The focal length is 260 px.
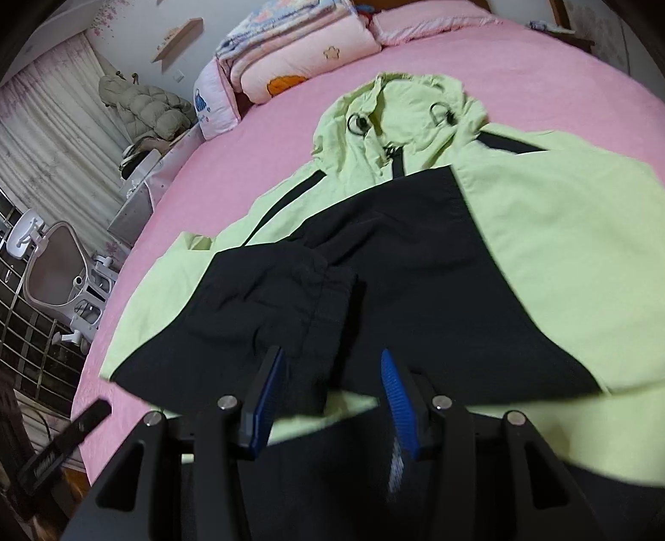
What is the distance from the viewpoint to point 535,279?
0.129 meters

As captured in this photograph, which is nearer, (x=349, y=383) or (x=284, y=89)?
(x=349, y=383)

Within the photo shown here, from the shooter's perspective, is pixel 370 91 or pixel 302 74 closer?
pixel 370 91

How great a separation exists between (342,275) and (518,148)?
0.213m

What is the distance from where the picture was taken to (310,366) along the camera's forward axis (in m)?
0.156

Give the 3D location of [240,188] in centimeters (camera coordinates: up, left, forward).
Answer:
(15.6, 17.4, 45.7)

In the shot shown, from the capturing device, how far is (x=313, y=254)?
0.216 m

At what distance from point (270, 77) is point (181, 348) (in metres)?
1.123

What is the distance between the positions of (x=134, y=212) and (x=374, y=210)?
4.455 feet

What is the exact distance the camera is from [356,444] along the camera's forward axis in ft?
0.397

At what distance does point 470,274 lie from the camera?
152 millimetres

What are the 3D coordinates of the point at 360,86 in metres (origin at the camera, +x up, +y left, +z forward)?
(0.313, -0.047, 0.362)

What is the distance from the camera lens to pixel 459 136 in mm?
218

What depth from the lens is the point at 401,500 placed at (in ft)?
0.298

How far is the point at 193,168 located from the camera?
0.885 meters

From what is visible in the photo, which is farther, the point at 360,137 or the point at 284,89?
the point at 284,89

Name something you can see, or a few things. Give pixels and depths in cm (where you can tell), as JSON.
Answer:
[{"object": "bedside table", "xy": [136, 204], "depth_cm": 99.0}, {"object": "white chair", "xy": [64, 263]}]

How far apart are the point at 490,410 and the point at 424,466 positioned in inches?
1.73
